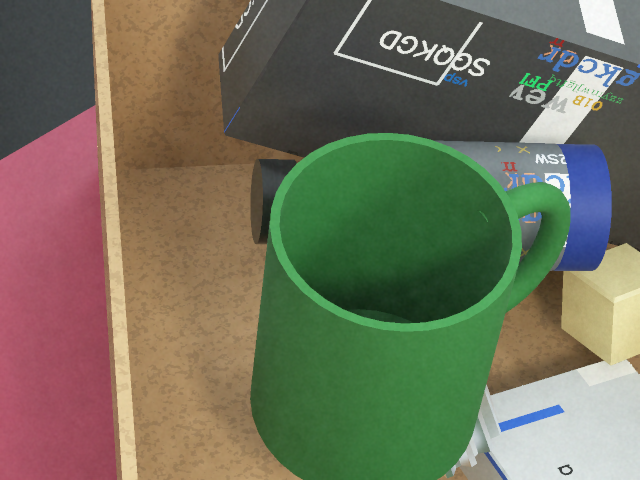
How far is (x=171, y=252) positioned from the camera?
34.20 inches

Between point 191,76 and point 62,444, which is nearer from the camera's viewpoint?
point 62,444

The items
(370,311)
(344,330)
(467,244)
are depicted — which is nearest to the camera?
(344,330)

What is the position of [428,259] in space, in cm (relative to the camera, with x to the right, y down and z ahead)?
(3.7, 0.7, 71.1)

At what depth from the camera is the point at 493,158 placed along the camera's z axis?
727mm

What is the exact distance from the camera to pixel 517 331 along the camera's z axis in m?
0.838

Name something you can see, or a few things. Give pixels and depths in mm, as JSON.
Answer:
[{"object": "block", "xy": [605, 305], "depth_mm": 773}]

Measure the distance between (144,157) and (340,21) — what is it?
0.693 feet

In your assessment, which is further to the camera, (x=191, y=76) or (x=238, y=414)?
(x=191, y=76)

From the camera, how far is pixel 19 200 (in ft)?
2.941

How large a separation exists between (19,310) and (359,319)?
0.256 metres

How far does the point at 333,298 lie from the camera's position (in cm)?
73.3

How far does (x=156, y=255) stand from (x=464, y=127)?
0.167 metres

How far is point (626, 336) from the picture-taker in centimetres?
78.0

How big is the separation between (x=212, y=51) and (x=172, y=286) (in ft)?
0.335

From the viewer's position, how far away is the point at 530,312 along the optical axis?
84.8 cm

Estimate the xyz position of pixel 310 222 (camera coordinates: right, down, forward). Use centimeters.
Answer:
(-0.3, -0.6, 68.8)

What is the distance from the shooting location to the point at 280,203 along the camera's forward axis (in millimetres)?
649
